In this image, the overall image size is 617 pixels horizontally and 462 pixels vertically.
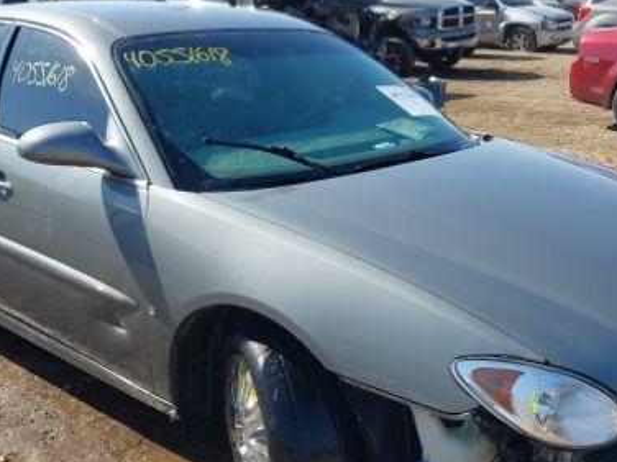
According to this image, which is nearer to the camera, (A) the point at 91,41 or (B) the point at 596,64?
(A) the point at 91,41

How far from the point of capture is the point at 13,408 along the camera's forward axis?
144 inches

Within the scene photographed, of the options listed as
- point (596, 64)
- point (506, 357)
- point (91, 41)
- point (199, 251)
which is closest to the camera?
point (506, 357)

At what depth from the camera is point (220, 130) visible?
3.09m

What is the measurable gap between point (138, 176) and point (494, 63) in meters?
15.9

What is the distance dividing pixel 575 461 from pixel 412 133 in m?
1.69

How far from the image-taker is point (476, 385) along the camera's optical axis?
2.12m

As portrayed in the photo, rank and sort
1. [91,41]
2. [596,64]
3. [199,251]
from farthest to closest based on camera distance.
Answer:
[596,64], [91,41], [199,251]

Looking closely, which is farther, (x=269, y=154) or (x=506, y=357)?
(x=269, y=154)

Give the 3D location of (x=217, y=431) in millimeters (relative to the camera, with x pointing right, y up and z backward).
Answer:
(-364, -802, -3464)

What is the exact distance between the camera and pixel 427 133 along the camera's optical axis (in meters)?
3.55

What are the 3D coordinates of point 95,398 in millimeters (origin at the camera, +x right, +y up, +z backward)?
(-911, -721, -3728)

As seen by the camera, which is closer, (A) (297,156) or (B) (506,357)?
(B) (506,357)

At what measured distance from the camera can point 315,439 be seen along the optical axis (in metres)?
2.40

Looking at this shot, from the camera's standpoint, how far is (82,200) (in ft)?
10.1

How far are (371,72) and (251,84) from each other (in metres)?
0.69

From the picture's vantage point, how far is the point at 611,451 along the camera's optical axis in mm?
2157

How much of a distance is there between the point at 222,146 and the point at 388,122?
0.81m

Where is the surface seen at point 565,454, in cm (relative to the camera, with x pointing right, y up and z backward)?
(63, -55, -214)

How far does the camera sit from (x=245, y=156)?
9.82 ft

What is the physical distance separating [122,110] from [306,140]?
660 mm

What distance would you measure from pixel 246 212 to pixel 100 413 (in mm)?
1406

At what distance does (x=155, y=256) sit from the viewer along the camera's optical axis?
9.19 ft
